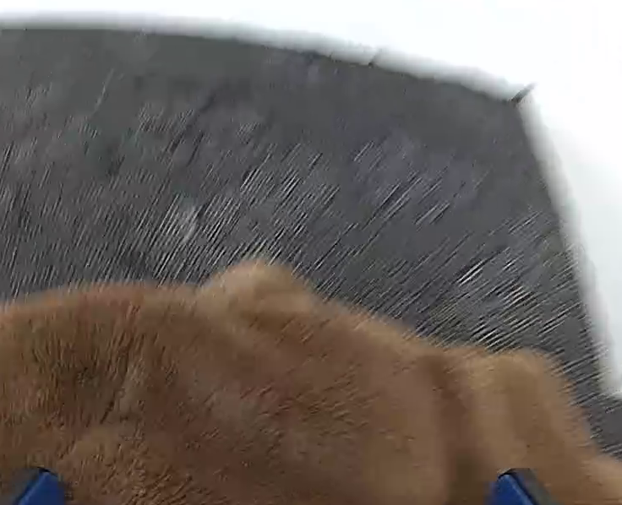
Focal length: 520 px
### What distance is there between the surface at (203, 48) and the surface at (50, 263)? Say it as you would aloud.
twenty-seven centimetres

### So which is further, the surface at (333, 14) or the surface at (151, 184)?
the surface at (333, 14)

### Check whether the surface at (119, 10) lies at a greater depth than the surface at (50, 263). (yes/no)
yes

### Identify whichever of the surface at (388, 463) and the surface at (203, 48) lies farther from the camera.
the surface at (203, 48)

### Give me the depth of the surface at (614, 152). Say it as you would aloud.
forty-eight centimetres

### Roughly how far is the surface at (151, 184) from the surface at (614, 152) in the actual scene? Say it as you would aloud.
forty-six centimetres

